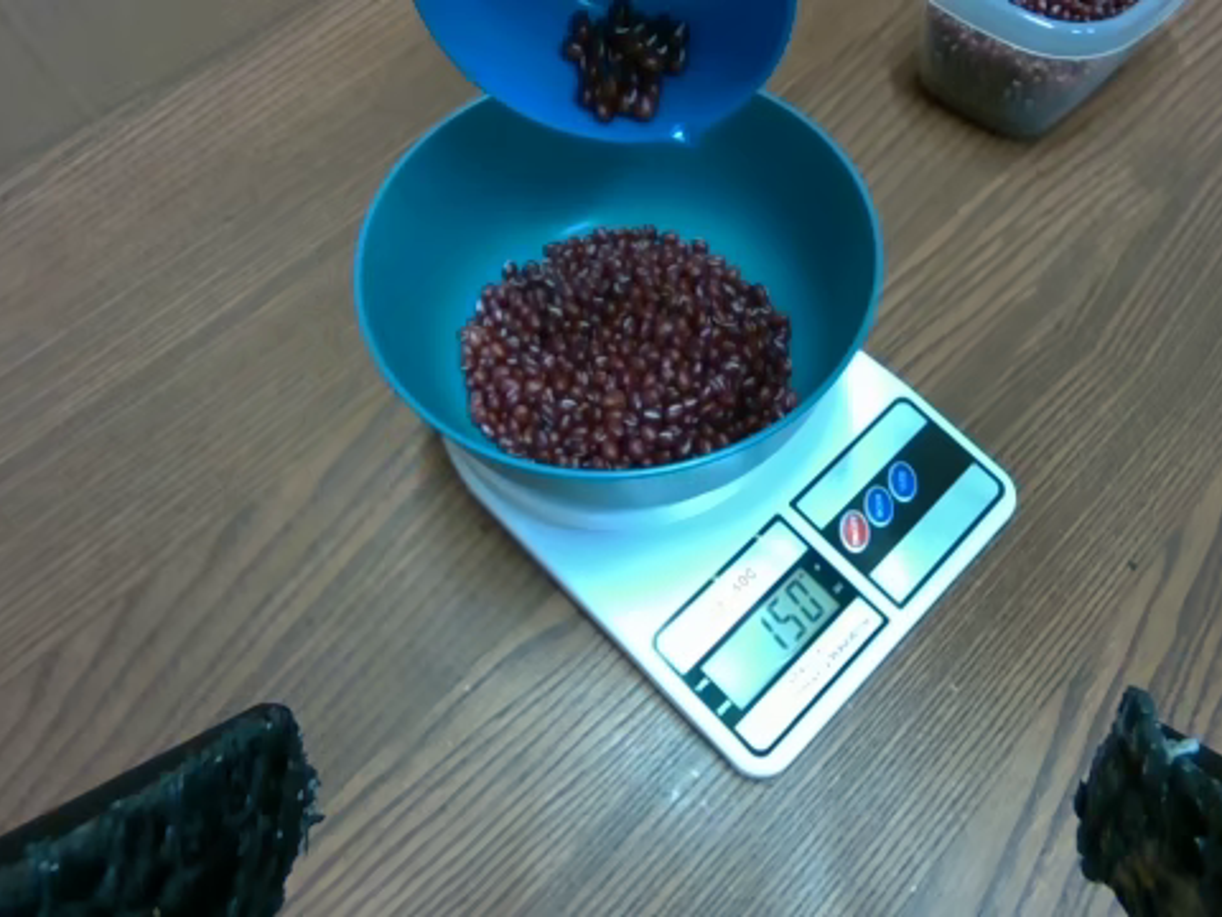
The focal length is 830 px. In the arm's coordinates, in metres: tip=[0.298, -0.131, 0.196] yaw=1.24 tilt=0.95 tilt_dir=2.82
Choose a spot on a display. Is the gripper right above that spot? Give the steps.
Display: at (798, 607)
Where the gripper would land: (712, 852)
Offset right in the image ≈ 0.030 m
Offset up in the image ≈ 0.080 m
Image right, in the arm's axes = (cos(yaw), sin(yaw)) = (cos(1.24), sin(1.24)) = (0.325, 0.946)
Image up, in the arm's axes = (-sin(yaw), cos(yaw)) = (-0.946, 0.325)
Move = offset right × image right + offset up × image up = 0.030 × (0.325, 0.946) + 0.080 × (-0.946, 0.325) = (-0.066, 0.054) m
New position = tip + move = (0.298, -0.131) + (-0.066, 0.054) = (0.232, -0.077) m
Distance to move = √((-0.066)² + 0.054²) = 0.085 m
Lined up (within 0.02 m)? 0.085 ≥ 0.02, so no
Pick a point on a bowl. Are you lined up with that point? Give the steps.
Bowl: at (502, 187)
Where the gripper would land: (712, 852)
Offset right in the image ≈ -0.082 m
Offset up in the image ≈ 0.224 m
Image right, in the arm's axes = (cos(yaw), sin(yaw)) = (cos(1.24), sin(1.24)) = (0.325, 0.946)
Image up, in the arm's axes = (-sin(yaw), cos(yaw)) = (-0.946, 0.325)
Move = offset right × image right + offset up × image up = -0.082 × (0.325, 0.946) + 0.224 × (-0.946, 0.325) = (-0.239, -0.005) m
New position = tip + move = (0.298, -0.131) + (-0.239, -0.005) = (0.059, -0.136) m
Distance to move = √((-0.239)² + (-0.005)²) = 0.239 m
Lined up (within 0.02 m)? 0.239 ≥ 0.02, so no
